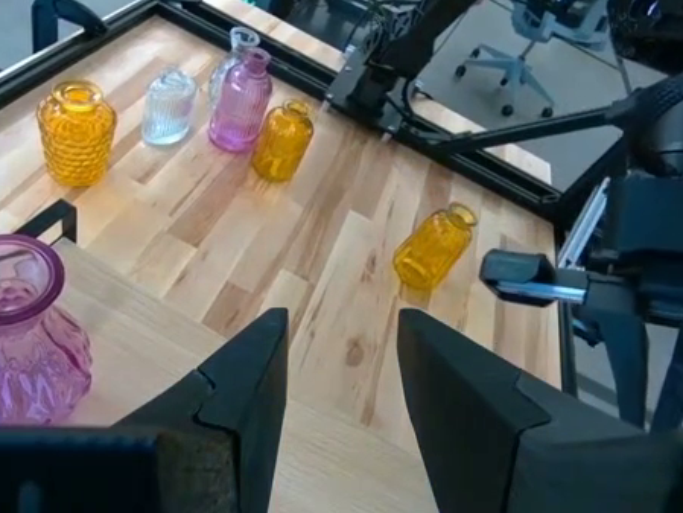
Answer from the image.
If a tool sweeps the small pink bottle at pixel column 247, row 89 leftward in the camera image, does the small pink bottle at pixel column 247, row 89 get closer to the amber vase at pixel column 78, row 116?
yes
If you cropped inward from the right edge of this photo, which would be cut off first, the amber vase at pixel column 78, row 116 or the small pink bottle at pixel column 247, row 89?
the small pink bottle
In a camera frame with z pointing forward, is the z-offset from the pink vase at pixel column 17, row 360 to the amber vase at pixel column 78, row 116 positive or negative?
positive
With y measured upward from the image's bottom edge, is the y of the pink vase at pixel column 17, row 360 greater than the y of the amber vase at pixel column 78, row 116?
no
If the items were numbered upward starting from the bottom of the picture, which of the pink vase at pixel column 17, row 360 or the small pink bottle at pixel column 247, row 89 gets the larger number?
the small pink bottle
